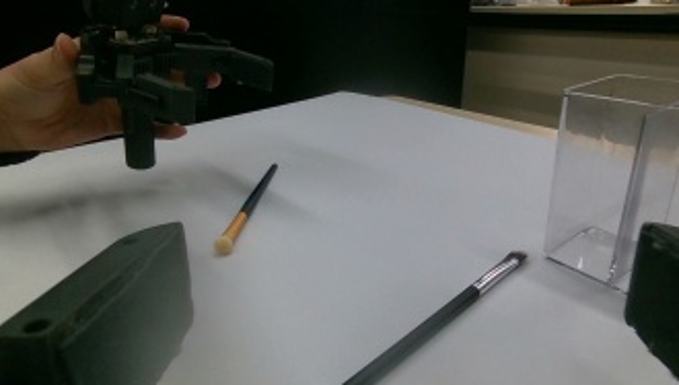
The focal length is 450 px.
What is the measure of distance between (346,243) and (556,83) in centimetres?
153.0

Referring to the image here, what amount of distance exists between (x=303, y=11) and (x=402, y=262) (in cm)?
109.6

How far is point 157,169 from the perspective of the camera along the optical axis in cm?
46.4

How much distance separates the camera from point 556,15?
1.470 metres

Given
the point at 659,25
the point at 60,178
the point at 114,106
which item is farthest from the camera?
the point at 659,25

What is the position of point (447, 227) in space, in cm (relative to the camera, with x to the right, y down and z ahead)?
(7.5, 2.4, 30.5)

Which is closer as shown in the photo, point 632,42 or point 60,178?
point 60,178

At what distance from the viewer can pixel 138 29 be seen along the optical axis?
0.347m

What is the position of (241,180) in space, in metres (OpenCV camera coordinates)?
(-0.089, -0.011, 0.418)

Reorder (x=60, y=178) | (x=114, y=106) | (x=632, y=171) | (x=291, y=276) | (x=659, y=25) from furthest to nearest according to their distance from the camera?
(x=659, y=25) → (x=60, y=178) → (x=114, y=106) → (x=291, y=276) → (x=632, y=171)

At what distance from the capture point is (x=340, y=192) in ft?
1.238

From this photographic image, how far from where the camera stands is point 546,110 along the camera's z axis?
1619mm

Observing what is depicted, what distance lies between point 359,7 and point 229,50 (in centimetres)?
99.5

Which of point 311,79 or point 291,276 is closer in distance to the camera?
point 291,276

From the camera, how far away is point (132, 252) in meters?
0.071

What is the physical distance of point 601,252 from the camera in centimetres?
22.9

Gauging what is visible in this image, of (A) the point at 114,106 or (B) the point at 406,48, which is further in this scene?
(B) the point at 406,48

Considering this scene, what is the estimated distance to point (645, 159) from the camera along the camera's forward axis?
0.197 metres

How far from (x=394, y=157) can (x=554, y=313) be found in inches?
9.88

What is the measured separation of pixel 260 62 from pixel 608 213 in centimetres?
27.6

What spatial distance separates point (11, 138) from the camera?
345mm

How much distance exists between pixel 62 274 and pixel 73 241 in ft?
0.158

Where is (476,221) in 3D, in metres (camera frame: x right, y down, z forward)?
(0.097, 0.020, 0.310)
